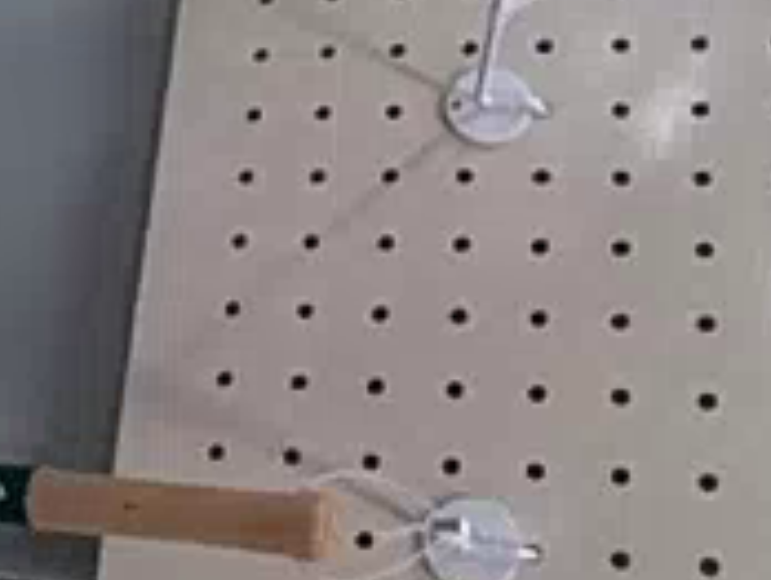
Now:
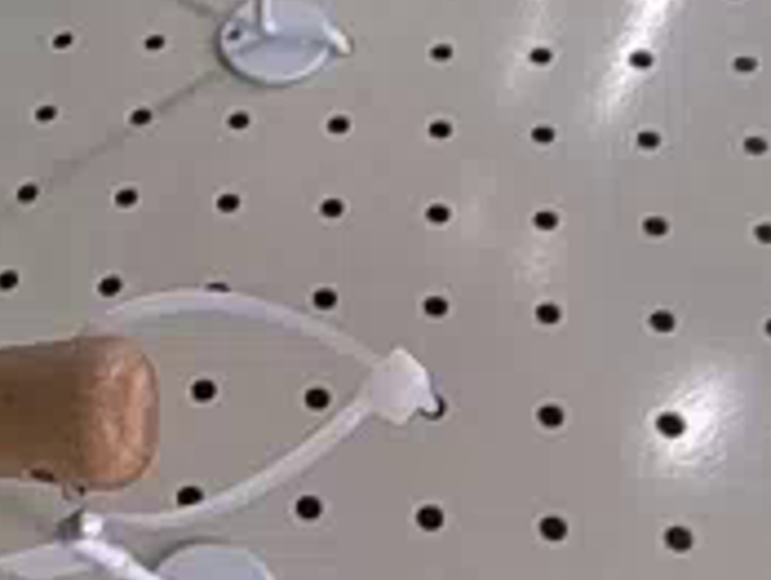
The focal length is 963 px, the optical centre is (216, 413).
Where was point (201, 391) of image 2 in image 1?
[453, 390]
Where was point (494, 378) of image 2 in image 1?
[665, 374]
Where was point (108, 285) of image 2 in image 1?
[378, 313]
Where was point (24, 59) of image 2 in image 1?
[295, 131]
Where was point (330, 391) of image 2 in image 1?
[547, 388]
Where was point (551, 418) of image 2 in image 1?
[708, 403]
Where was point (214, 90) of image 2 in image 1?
[444, 151]
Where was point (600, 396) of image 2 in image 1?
[744, 385]
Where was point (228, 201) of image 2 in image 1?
[461, 243]
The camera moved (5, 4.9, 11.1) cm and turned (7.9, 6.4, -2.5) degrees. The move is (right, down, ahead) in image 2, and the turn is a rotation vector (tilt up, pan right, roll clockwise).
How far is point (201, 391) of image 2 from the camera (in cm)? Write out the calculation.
Match in image 1: (453, 390)
Lens distortion: small
Without the rotation = (453, 390) rotated by (-7.9, -6.4, 2.5) degrees = (340, 530)
Shift in x = 340 − 201 = 139 px
Pixels from centre = 340 − 216 = 124 px
Depth = (focal length × move right − pixels from centre × move ahead) / shift = (963 × 5 − 124 × 11.1) / 139 = (4815 − 1376.4) / 139 = 3438.6 / 139 = 24.7 cm
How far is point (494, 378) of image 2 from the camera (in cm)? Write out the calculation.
Match in image 1: (665, 374)
Lens distortion: small
Without the rotation = (665, 374) rotated by (-7.9, -6.4, 2.5) degrees = (540, 523)
Shift in y = 523 − 378 = 145 px
Pixels from centre = 523 − 413 = 110 px
Depth = (focal length × move down − pixels from centre × move ahead) / shift = (963 × 4.9 − 110 × 11.1) / 145 = (4718.7 − 1221) / 145 = 3497.7 / 145 = 24.1 cm
